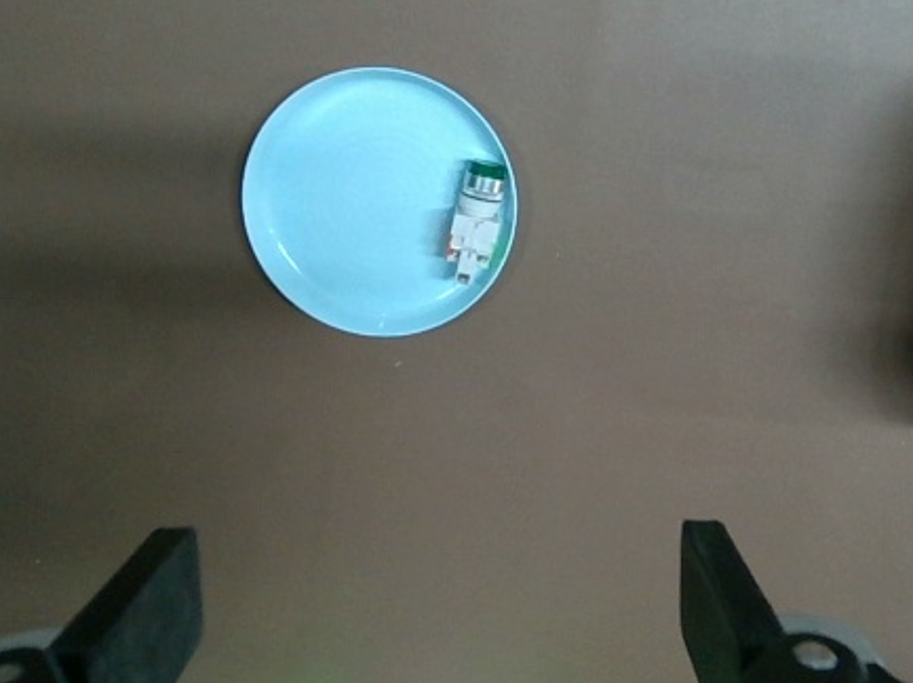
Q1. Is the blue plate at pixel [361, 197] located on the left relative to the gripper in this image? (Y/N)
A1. Y

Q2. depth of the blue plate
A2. 56.2 centimetres

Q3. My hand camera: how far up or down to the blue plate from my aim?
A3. up 5.2 centimetres

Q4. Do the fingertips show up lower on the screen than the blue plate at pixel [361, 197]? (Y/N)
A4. Y

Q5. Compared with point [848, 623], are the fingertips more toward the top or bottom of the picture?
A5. top

